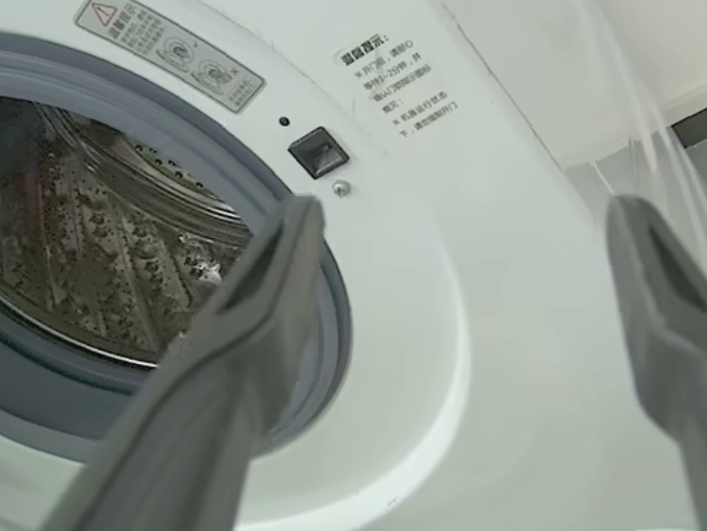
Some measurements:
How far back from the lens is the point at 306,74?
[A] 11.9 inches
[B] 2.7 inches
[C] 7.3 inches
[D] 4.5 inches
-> A
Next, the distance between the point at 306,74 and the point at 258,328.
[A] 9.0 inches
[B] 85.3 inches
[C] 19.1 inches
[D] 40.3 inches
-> A
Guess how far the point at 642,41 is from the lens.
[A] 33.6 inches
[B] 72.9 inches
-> A
